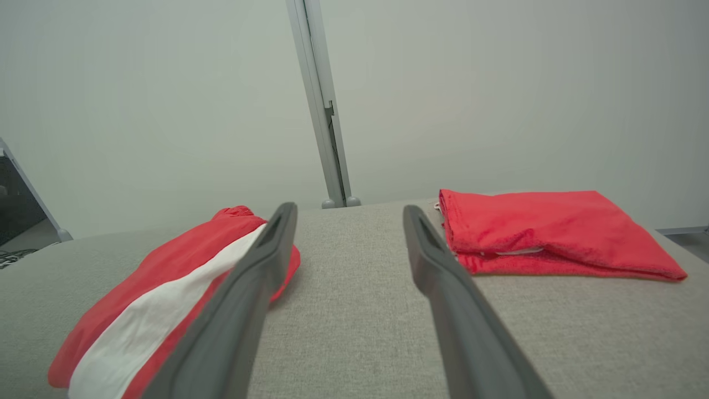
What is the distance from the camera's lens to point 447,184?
716 mm

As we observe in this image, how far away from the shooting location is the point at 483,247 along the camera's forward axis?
0.864 ft

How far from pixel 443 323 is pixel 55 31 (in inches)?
40.99

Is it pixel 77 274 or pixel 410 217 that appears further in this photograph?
pixel 77 274

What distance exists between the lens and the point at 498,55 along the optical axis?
0.574 metres

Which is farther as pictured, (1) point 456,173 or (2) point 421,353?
(1) point 456,173

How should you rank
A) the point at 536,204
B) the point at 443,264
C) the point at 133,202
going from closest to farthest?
1. the point at 443,264
2. the point at 536,204
3. the point at 133,202

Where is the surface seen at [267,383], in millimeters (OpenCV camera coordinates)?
(-64, 141, 201)

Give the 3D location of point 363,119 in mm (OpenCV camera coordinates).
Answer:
(26, -186, 662)

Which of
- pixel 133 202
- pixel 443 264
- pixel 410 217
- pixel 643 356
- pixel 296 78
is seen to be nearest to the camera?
pixel 443 264

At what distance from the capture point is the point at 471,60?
58.4 centimetres

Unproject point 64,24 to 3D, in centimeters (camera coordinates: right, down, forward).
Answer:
(-70.2, -41.7, 61.9)

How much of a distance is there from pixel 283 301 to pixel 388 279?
10.7 cm

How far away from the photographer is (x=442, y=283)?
2.93 inches

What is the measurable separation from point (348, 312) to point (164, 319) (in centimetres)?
14.5

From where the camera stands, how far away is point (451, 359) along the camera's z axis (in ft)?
0.208

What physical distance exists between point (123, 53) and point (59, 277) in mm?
546

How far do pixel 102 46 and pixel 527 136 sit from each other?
3.456 ft

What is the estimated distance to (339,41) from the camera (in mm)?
593

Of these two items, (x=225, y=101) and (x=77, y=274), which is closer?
(x=77, y=274)

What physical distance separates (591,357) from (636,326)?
54 millimetres

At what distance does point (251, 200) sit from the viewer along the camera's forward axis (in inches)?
31.04

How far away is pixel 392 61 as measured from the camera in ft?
1.968
